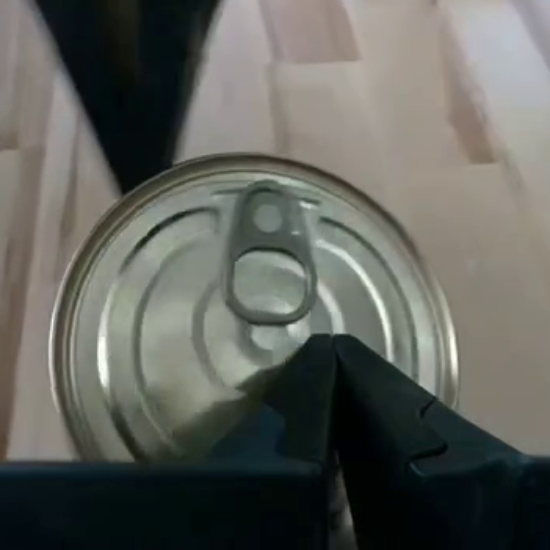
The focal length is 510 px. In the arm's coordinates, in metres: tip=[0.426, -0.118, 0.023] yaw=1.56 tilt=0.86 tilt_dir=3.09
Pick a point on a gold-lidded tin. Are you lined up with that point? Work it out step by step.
Gold-lidded tin: pixel (245, 257)
Spot straight below the gripper: (321, 400)
Offset right in the image ≈ -0.020 m
Offset up in the image ≈ 0.025 m
Image right, in the arm's axes = (cos(yaw), sin(yaw)) = (cos(1.56), sin(1.56)) = (0.011, 1.000)
Image up, in the arm's axes = (-sin(yaw), cos(yaw)) = (-1.000, 0.011)
Move = offset right × image right + offset up × image up = -0.020 × (0.011, 1.000) + 0.025 × (-1.000, 0.011) = (-0.025, -0.020) m
New position = tip + move = (0.426, -0.118) + (-0.025, -0.020) = (0.401, -0.138) m
Distance to move = √((-0.025)² + (-0.020)²) = 0.032 m
Lined up (within 0.02 m)? 0.032 ≥ 0.02, so no
